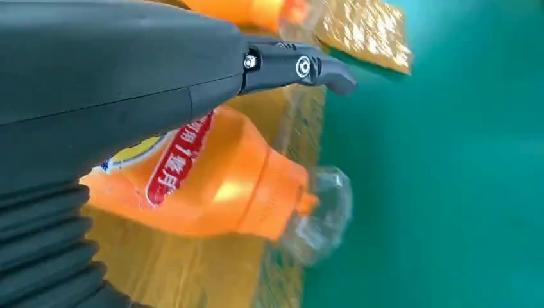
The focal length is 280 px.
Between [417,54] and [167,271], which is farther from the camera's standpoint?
[417,54]

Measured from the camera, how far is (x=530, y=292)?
0.677ft

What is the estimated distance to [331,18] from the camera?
0.294 m

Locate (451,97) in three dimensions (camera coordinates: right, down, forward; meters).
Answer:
(0.190, -0.064, 0.297)

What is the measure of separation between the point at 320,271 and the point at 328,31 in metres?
0.233

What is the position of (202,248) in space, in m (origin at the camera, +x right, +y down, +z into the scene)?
(-0.053, 0.065, 0.193)

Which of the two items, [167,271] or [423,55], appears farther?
[423,55]

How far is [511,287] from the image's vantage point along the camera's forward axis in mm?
205

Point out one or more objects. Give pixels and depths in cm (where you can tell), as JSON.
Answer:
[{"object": "sheet", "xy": [187, 276], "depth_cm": 18.4}, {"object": "bottle", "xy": [219, 186]}]

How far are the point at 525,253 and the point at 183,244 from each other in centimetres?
27.1

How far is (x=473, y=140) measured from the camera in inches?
10.77

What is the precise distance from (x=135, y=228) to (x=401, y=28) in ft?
1.139

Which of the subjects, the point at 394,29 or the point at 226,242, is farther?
the point at 394,29

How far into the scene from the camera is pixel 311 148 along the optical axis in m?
0.230

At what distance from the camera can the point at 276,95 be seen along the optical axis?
24.2 centimetres

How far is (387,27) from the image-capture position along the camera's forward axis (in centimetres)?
31.8

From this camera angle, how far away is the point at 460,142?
10.63 inches
